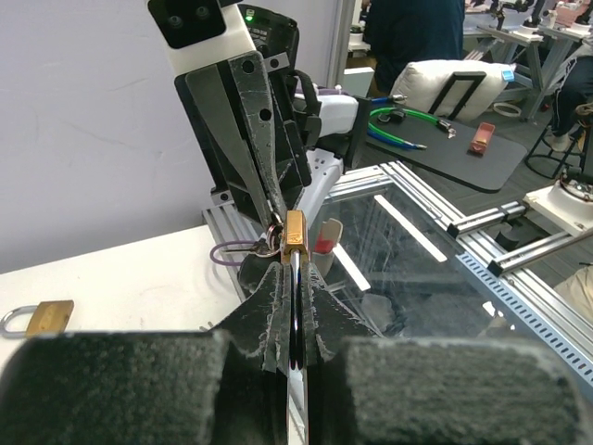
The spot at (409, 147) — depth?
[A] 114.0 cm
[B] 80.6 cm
A
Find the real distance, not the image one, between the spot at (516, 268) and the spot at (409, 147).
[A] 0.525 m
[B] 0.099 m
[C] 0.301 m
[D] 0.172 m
A
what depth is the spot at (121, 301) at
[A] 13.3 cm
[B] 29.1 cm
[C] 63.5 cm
C
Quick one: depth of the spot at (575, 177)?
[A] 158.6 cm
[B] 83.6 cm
B
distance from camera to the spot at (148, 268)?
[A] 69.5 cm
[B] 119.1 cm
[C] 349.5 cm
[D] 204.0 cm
A
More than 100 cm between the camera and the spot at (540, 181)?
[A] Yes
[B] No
A
